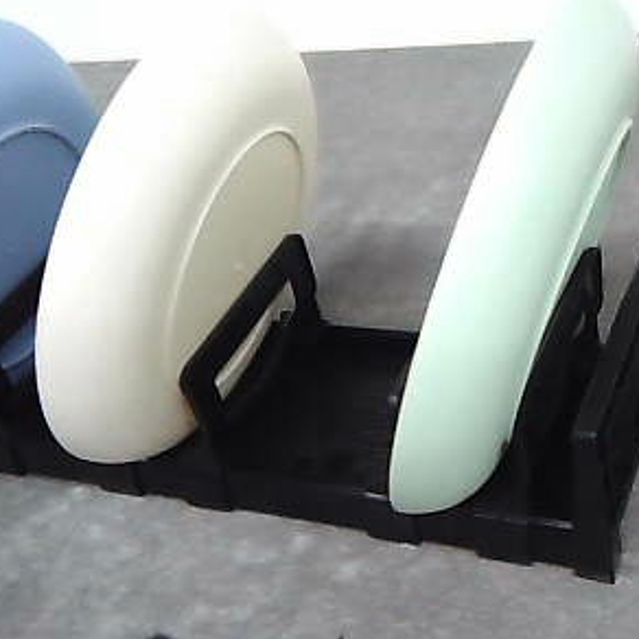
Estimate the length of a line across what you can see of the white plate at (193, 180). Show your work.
Real size ≈ 17.9 cm
Edge pixels: (58, 438), (277, 32)
Apparent size = √((277 − 58)² + (438 − 32)²) = 461 px
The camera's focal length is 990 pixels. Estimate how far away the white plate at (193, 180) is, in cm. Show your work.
Depth = focal length × real size ÷ apparent size = 990 × 17.9 ÷ 461 = 38.4 cm
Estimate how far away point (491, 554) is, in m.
0.390
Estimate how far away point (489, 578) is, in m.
0.387
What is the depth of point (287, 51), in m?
0.398
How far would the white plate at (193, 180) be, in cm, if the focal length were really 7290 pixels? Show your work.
Depth = focal length × real size ÷ apparent size = 7290 × 17.9 ÷ 461 = 283.1 cm
